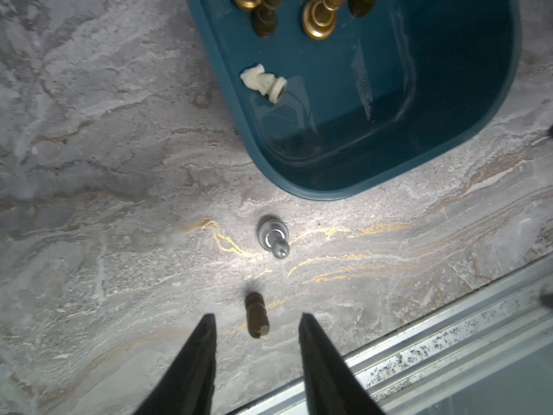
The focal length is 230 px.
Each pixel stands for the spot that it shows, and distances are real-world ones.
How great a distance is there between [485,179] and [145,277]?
308 mm

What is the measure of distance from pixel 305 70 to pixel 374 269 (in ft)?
0.557

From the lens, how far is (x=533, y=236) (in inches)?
9.69

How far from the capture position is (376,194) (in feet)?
0.677

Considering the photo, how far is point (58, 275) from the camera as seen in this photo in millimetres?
169

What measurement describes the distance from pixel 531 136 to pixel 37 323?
0.446 metres

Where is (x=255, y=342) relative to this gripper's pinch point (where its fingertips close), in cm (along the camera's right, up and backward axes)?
(-1.3, -6.7, -11.5)

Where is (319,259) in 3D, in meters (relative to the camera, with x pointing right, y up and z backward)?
(0.037, -0.042, -0.208)

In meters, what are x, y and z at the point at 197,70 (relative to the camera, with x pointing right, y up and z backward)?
(-0.058, 0.094, -0.161)

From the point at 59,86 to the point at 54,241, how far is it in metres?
0.105

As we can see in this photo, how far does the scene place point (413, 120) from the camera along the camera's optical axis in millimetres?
179

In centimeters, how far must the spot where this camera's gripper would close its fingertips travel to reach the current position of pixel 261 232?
9.5

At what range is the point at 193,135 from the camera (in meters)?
0.169

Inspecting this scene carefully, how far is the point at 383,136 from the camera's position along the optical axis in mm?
183

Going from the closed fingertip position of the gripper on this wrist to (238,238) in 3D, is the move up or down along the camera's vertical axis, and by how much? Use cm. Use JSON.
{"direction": "up", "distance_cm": 2.2}

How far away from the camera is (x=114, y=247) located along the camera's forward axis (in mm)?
173

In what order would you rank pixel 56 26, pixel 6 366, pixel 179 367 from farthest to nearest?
pixel 6 366
pixel 56 26
pixel 179 367

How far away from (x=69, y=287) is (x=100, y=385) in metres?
0.086

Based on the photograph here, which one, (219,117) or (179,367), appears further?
(219,117)

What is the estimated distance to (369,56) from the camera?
0.591 feet

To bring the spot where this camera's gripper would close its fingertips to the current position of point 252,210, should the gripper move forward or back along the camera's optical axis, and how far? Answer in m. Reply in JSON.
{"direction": "forward", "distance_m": 0.091}

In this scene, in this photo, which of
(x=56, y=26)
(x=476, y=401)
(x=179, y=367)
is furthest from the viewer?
(x=476, y=401)

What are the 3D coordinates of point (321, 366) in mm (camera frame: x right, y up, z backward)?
(13, -42, -70)

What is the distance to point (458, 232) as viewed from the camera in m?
0.230

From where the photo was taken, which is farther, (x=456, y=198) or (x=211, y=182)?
(x=456, y=198)

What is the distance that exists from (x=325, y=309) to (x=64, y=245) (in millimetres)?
220

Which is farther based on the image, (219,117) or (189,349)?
(219,117)
